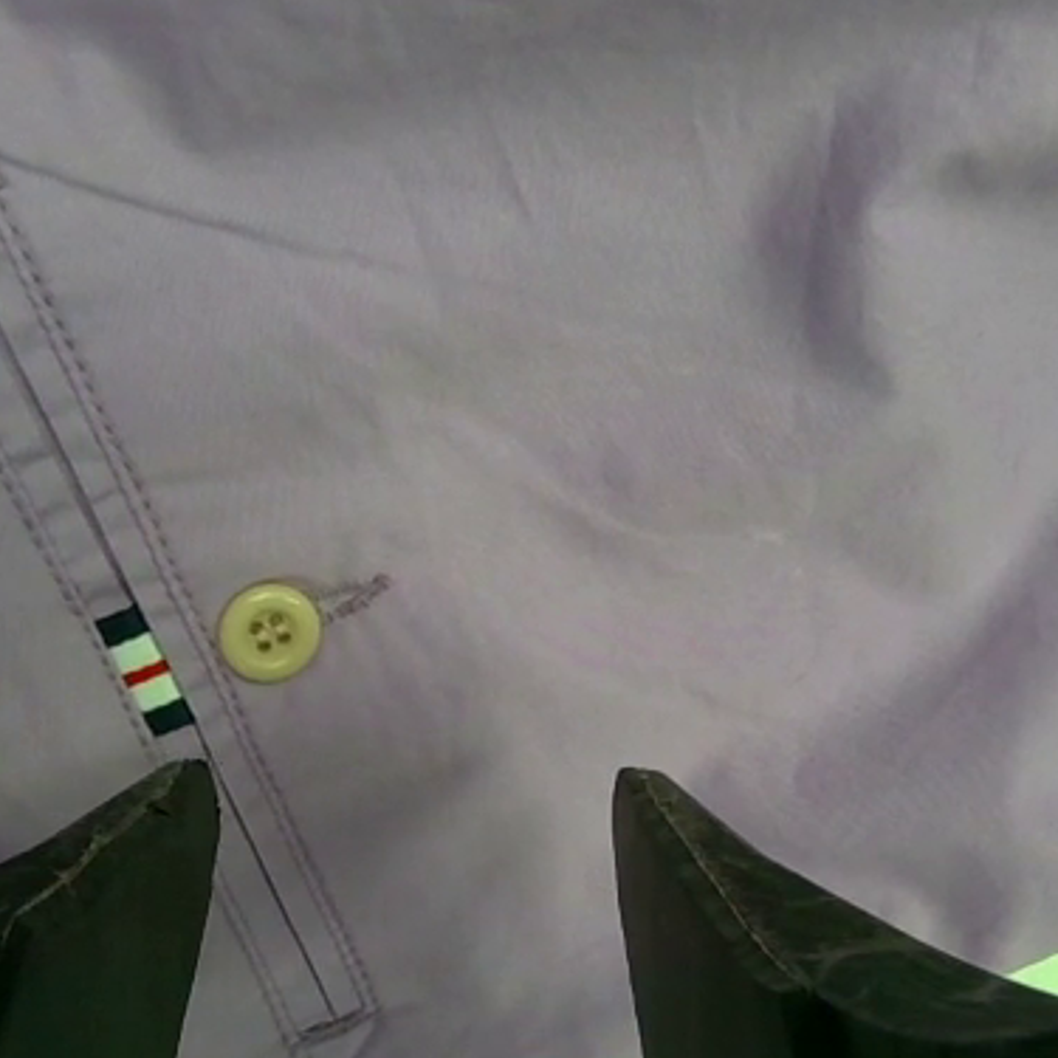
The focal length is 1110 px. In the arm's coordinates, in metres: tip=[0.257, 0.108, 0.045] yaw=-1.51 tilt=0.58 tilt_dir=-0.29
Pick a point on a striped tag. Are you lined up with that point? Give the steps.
Striped tag: at (136, 653)
Going straight down, the gripper lands at: (386, 738)
Offset right in the image ≈ -0.035 m
Offset up in the image ≈ 0.016 m
Image right, in the arm's axes = (cos(yaw), sin(yaw)) = (cos(-1.51), sin(-1.51)) = (0.061, -0.998)
Image up, in the arm's axes = (-sin(yaw), cos(yaw)) = (0.998, 0.061)
Move = offset right · image right + offset up · image up = -0.035 · (0.061, -0.998) + 0.016 · (0.998, 0.061) = (0.014, 0.036) m
Target = tip + move = (0.257, 0.108) + (0.014, 0.036) = (0.271, 0.144) m
Length of the move = √(0.014² + 0.036²) = 0.039 m
Lined up (within 0.02 m)? 0.039 ≥ 0.02, so no
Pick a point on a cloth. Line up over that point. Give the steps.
Cloth: at (819, 404)
Going straight down, the gripper lands at: (386, 738)
Offset right in the image ≈ 0.067 m
Offset up in the image ≈ 0.048 m
Image right, in the arm's axes = (cos(yaw), sin(yaw)) = (cos(-1.51), sin(-1.51)) = (0.061, -0.998)
Image up, in the arm's axes = (-sin(yaw), cos(yaw)) = (0.998, 0.061)
Move = offset right · image right + offset up · image up = 0.067 · (0.061, -0.998) + 0.048 · (0.998, 0.061) = (0.052, -0.064) m
Target = tip + move = (0.257, 0.108) + (0.052, -0.064) = (0.309, 0.044) m
Length of the move = √(0.052² + (-0.064)²) = 0.082 m
Lined up before the move (within 0.02 m)? 0.082 ≥ 0.02, so no
